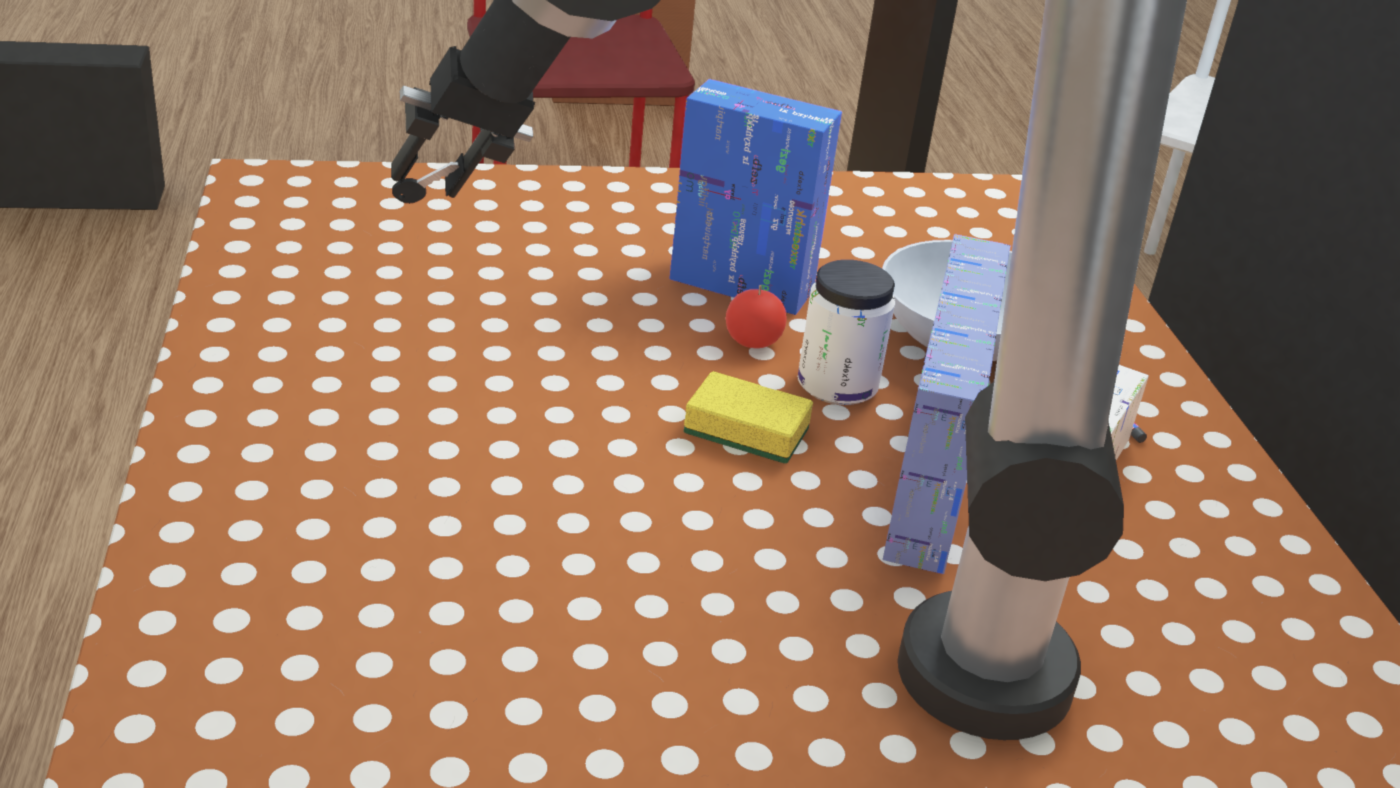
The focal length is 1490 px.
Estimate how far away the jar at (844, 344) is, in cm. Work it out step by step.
Real span: about 13.7 cm
Opposite edges: (835, 403), (858, 261)
Span in pixels = sqrt((858 - 835)^2 + (403 - 261)^2) = 144 px
Depth = focal length * real span / span in pixels = 1490 * 13.7 / 144 = 141.8 cm
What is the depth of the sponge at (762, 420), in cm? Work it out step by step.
Real span: about 10.9 cm
Opposite edges: (690, 399), (804, 433)
Span in pixels = sqrt((804 - 690)^2 + (433 - 399)^2) = 119 px
Depth = focal length * real span / span in pixels = 1490 * 10.9 / 119 = 136.5 cm
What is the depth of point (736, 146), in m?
1.500
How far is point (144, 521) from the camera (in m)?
1.200
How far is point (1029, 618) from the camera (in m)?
1.055
